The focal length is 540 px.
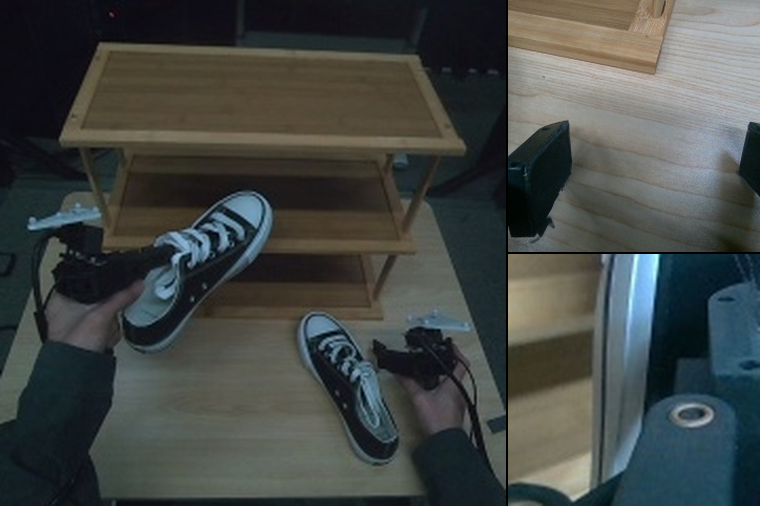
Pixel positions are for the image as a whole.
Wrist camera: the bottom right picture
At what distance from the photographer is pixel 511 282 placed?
7.48 inches

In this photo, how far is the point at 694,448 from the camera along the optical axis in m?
0.068

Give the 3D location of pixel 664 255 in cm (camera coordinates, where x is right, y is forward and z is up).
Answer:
(0.8, 12.8, 3.0)

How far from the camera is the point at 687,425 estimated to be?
7.2cm

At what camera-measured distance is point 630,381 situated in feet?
0.435

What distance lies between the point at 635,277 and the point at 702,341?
0.023m

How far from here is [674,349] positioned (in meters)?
0.132

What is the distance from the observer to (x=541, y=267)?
200 millimetres

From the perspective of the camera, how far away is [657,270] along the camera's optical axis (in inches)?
5.05

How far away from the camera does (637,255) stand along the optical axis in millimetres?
129

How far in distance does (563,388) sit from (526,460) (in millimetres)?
65

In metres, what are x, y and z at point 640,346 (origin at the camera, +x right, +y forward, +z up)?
(0.002, 0.130, 0.008)

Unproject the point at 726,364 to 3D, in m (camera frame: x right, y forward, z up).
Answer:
(0.015, 0.083, 0.003)

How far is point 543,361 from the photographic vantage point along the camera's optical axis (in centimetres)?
41.7

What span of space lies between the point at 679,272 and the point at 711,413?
68mm
